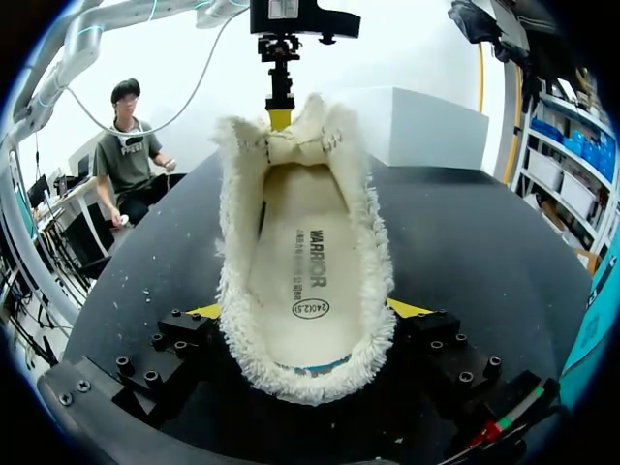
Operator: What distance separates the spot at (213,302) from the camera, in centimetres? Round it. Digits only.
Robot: 12
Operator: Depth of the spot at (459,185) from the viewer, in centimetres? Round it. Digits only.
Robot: 27
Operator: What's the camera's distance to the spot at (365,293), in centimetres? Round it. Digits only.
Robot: 9
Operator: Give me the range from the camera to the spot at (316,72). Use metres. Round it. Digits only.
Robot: 0.95
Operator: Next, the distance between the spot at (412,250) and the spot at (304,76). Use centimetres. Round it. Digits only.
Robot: 124
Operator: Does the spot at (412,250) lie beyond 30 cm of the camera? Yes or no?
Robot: No
